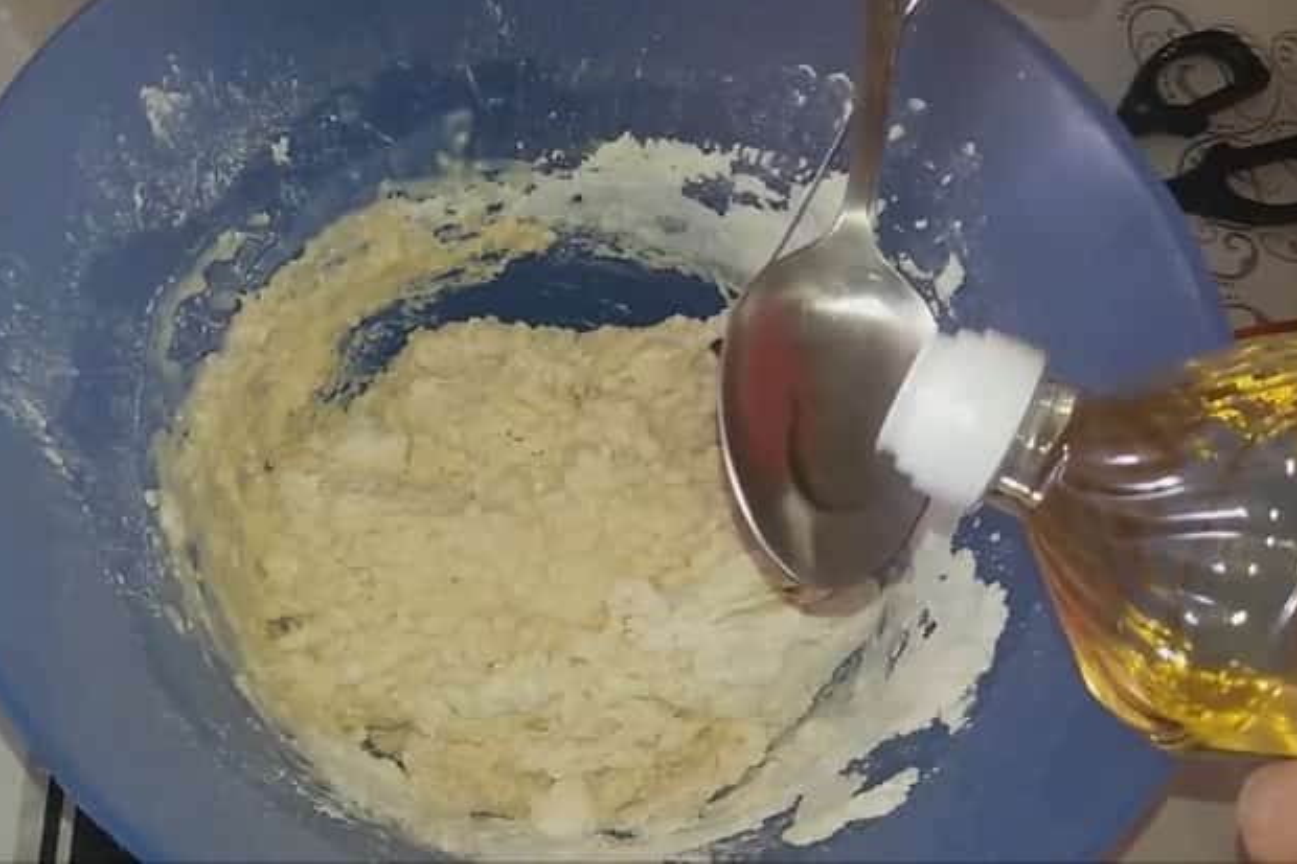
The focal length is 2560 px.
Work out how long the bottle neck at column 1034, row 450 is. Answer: approximately 2.9 cm
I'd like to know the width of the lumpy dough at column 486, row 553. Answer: approximately 17.3 cm
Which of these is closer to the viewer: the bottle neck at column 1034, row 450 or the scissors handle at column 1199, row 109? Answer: the bottle neck
